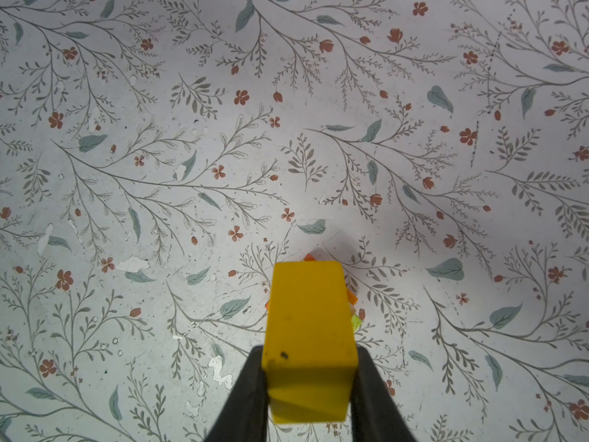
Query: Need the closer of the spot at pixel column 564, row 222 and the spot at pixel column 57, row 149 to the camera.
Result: spot at pixel column 564, row 222
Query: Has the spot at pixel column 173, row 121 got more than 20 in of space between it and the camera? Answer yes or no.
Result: no
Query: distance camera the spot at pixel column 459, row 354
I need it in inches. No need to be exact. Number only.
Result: 9
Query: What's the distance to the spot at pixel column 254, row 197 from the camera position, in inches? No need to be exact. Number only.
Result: 10
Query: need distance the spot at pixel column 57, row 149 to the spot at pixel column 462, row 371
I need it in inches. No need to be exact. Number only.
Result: 18
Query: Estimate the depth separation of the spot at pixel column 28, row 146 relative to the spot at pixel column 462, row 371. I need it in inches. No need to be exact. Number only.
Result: 3
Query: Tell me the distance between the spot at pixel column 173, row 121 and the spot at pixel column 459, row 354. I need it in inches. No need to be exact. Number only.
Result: 14
